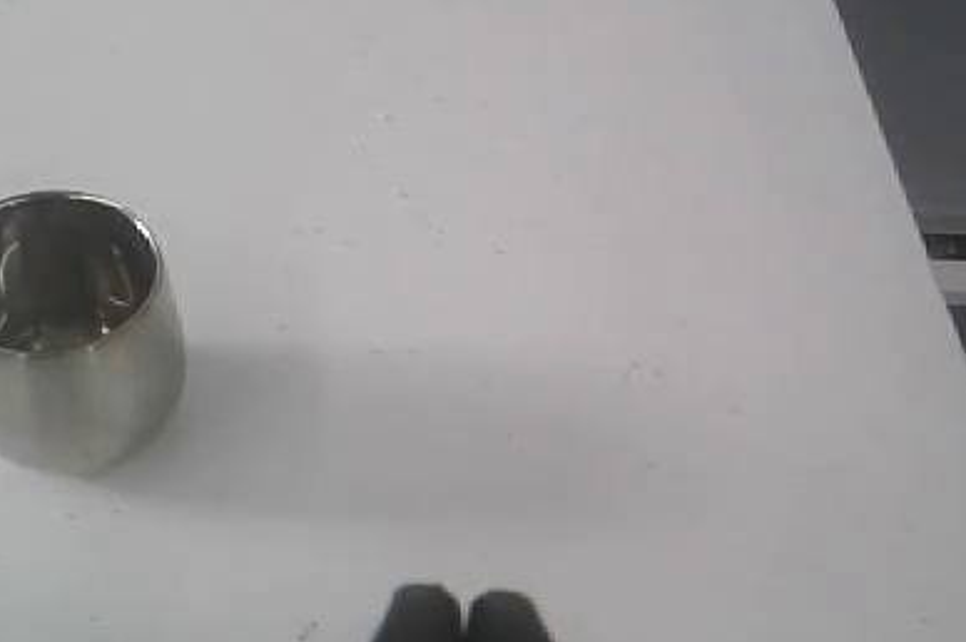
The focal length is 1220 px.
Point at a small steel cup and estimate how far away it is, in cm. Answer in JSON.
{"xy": [51, 282], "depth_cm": 41.5}
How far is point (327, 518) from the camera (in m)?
0.421
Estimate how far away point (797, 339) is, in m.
0.492
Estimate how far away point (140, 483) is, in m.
0.422
